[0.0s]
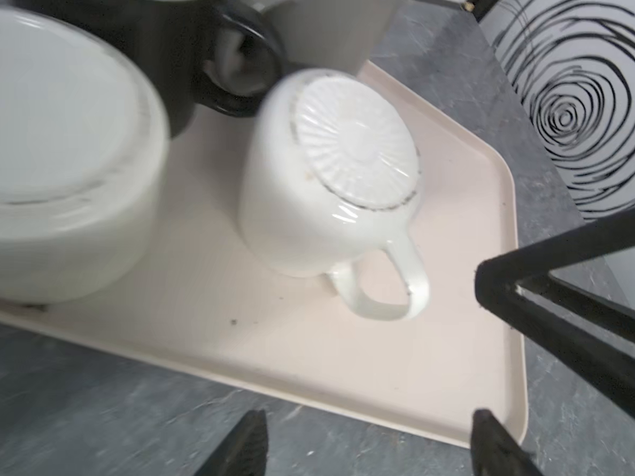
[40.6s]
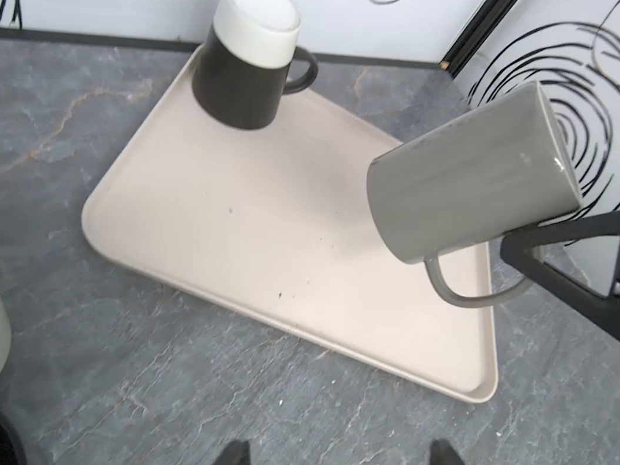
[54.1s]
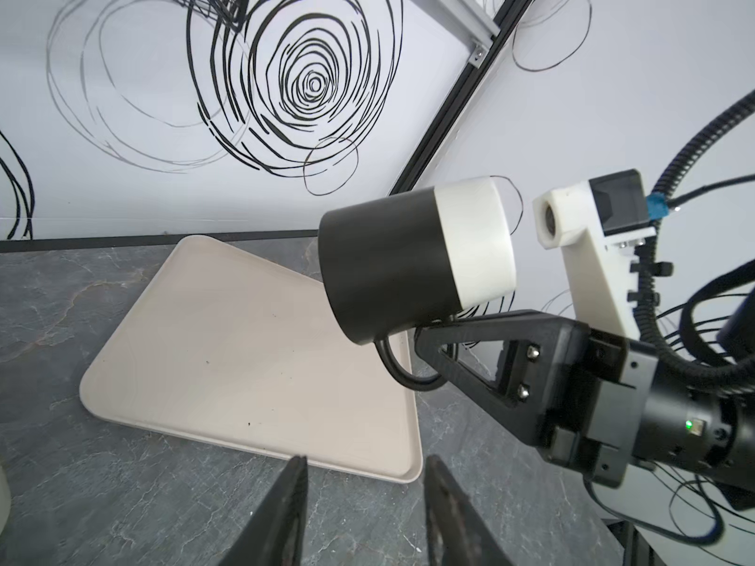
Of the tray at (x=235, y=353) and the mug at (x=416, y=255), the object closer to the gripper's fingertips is the mug.
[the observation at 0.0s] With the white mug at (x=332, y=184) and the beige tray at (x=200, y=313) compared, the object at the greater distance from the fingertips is the beige tray.
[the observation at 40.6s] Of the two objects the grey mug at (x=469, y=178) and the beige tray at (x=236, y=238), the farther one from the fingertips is the beige tray.
